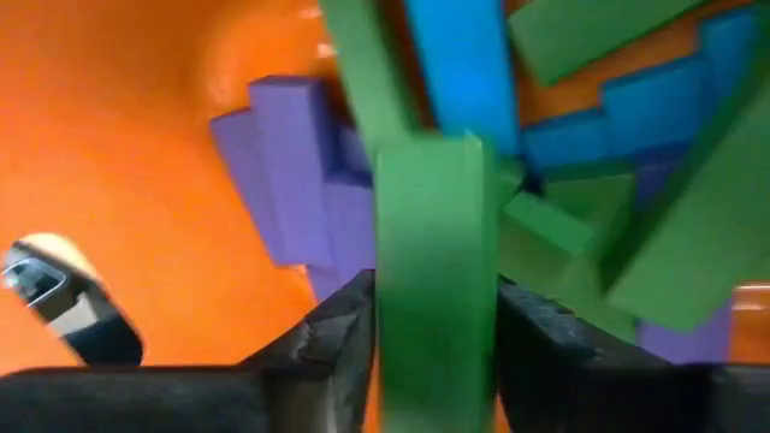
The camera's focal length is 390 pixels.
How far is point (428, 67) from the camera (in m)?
0.107
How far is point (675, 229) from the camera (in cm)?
9.0
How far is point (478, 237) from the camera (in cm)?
8.0
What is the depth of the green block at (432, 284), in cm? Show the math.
Physical size: about 2.5 cm
Edges: (378, 285), (496, 283)
Apparent size = sqrt((496 - 378)^2 + (285 - 283)^2) = 118 px
Depth = focal length * physical size / apparent size = 390 * 2.5 / 118 = 8.3 cm
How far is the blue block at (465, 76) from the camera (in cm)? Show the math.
Physical size: about 2.3 cm
Edges: (427, 82), (511, 69)
Apparent size = sqrt((511 - 427)^2 + (82 - 69)^2) = 85 px
Depth = focal length * physical size / apparent size = 390 * 2.3 / 85 = 10.6 cm
